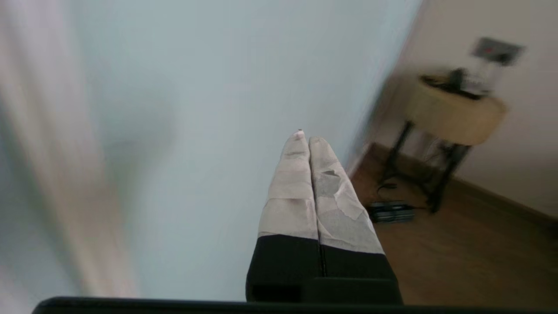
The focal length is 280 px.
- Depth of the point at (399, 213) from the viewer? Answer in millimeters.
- 1474 millimeters
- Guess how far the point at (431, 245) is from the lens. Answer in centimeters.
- 132 centimeters
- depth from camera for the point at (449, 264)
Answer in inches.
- 49 inches
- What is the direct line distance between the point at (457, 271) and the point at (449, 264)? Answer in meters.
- 0.04 meters
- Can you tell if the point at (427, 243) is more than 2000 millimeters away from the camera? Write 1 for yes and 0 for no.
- 0
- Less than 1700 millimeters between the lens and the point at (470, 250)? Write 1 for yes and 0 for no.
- 1
